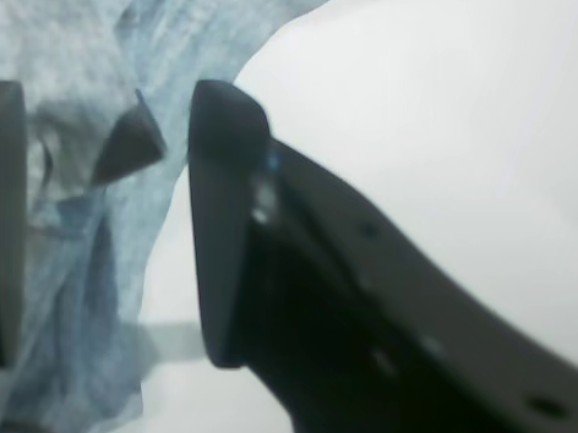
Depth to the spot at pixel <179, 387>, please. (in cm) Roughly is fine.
21 cm.
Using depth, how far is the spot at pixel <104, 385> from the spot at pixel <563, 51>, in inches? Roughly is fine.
7 in.
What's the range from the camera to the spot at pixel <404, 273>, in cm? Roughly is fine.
8 cm.
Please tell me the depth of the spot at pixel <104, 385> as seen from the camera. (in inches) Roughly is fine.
7 in.
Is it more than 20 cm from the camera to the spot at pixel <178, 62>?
No.
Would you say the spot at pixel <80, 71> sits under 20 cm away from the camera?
Yes.
